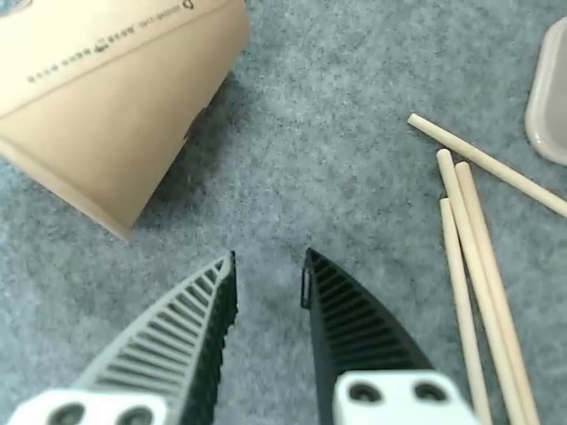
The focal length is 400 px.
How far back from the lens is the brown paper cup at <116, 98> (inches)? Tell me briefly. -> Somewhere near 4.4 in.
Of the point at <89, 19> and the point at <131, 289>, is the latter farther from the camera? Answer yes or no. -> Yes
What is the depth value of the point at <466, 363> (inches)? Answer in a sentence. -> It's about 6.3 in away.
Where along the depth axis is the point at <462, 17>, counting from the camera (inches)? Tell me briefly. -> Roughly 7.0 in.
What distance is the point at <260, 193> from the camera at (inches)? Tell me briefly. -> Roughly 6.5 in.
depth of the point at <517, 164>
Use inches. Tell me briefly. -> About 6.7 in from the camera.
Is the separation between the point at <469, 90> and the camera under 3 in? Answer yes or no. -> No
Find the real distance, not the image one, between the brown paper cup at <116, 98> and the point at <131, 289>. Use inches. Tell me briefly. -> Straight line: 3.1 in.
